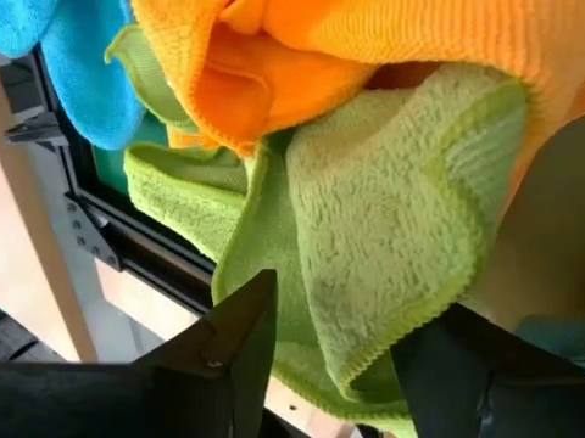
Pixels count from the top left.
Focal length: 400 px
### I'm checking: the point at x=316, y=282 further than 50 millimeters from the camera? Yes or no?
Yes

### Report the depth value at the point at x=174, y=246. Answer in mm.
296 millimeters

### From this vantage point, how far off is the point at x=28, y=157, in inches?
14.9 inches

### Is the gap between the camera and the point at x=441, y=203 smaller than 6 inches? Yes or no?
Yes

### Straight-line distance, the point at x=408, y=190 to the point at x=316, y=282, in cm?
3.2 centimeters

